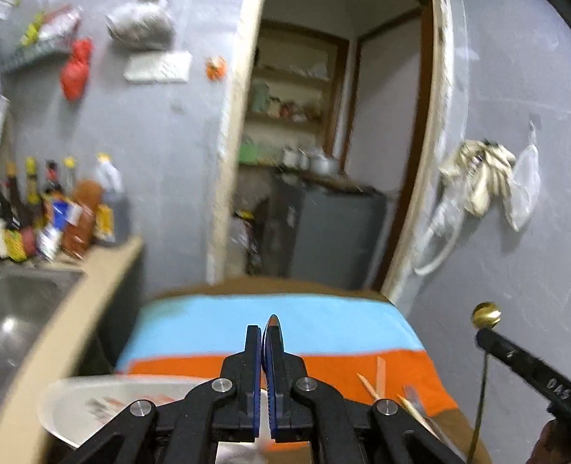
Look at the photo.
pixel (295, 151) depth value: 77 in
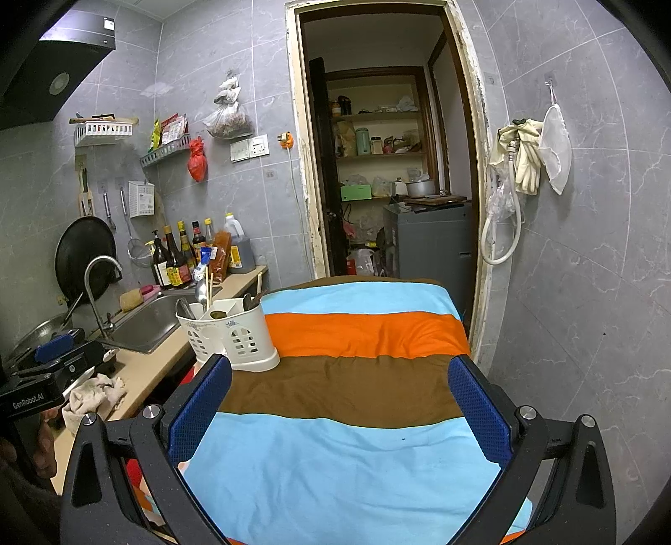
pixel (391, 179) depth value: 84 in
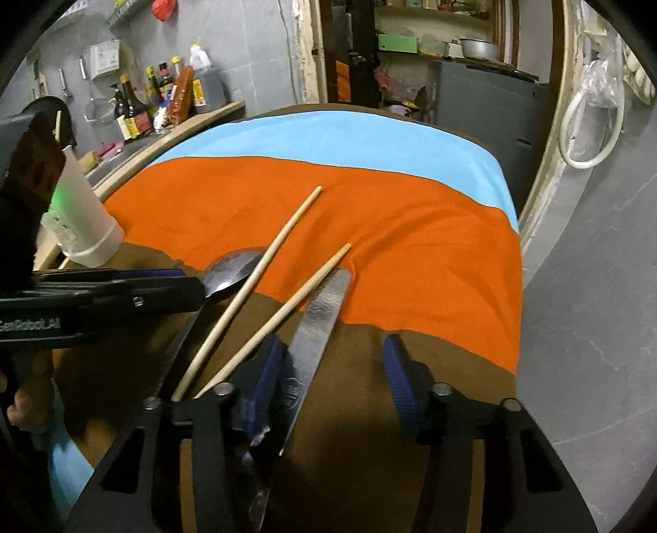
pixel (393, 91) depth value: 52 in
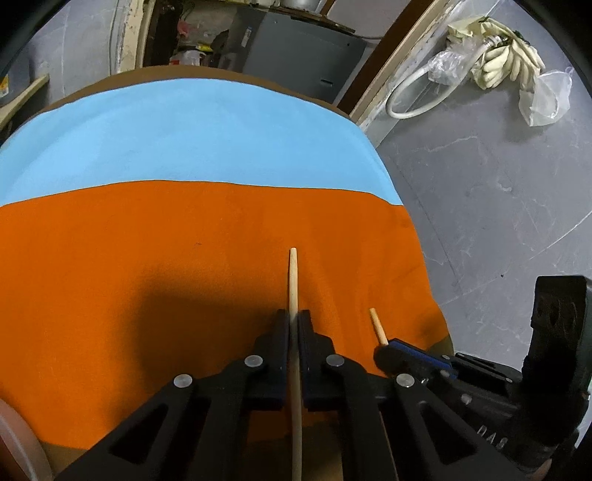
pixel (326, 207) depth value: 7 in
